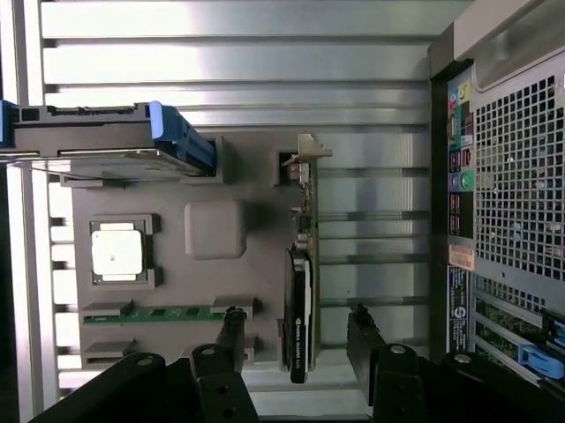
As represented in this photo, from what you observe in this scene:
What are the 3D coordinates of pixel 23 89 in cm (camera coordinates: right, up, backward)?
(-23.2, 11.3, -30.8)

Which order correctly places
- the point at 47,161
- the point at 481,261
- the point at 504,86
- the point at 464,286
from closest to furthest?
the point at 47,161 < the point at 504,86 < the point at 481,261 < the point at 464,286

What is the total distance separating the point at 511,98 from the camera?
218 mm

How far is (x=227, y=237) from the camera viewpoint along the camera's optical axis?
0.169m

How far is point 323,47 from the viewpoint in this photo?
30.8 centimetres

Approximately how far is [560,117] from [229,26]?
0.849 ft

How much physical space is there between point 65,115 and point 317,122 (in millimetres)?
206

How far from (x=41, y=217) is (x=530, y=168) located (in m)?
0.382

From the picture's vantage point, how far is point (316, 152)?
189 millimetres

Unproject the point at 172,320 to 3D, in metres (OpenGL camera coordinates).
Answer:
(-0.090, -0.087, -0.286)

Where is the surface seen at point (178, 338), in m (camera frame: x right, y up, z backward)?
(-0.092, -0.111, -0.310)

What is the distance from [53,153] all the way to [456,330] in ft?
1.067

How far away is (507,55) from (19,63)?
0.391 metres

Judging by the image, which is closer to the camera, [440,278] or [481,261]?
[481,261]

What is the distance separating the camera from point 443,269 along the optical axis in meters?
0.302

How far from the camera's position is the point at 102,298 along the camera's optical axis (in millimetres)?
307

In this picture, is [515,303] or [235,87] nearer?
[515,303]

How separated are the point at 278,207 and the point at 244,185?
3.6 cm

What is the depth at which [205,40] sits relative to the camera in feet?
1.012

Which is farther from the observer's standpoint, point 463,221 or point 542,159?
point 463,221

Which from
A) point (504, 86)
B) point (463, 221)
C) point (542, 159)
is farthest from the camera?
point (463, 221)

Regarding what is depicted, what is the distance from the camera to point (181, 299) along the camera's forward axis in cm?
31.1

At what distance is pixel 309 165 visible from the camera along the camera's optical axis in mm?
230
